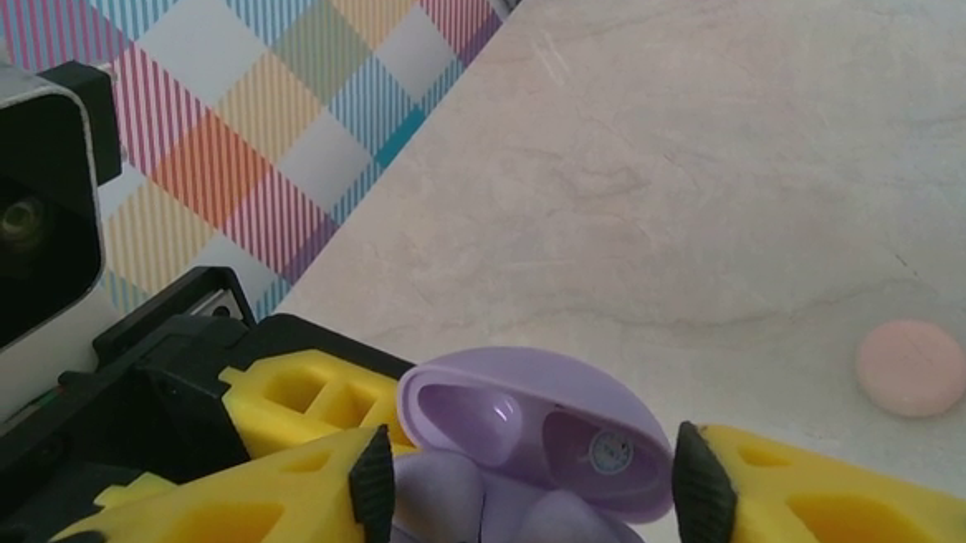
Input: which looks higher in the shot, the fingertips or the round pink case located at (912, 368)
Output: the round pink case located at (912, 368)
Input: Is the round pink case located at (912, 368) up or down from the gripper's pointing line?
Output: down
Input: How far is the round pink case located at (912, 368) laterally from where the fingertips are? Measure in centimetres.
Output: 18.9 cm right
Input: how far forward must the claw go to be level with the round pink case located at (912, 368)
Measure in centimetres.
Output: 18.4 cm
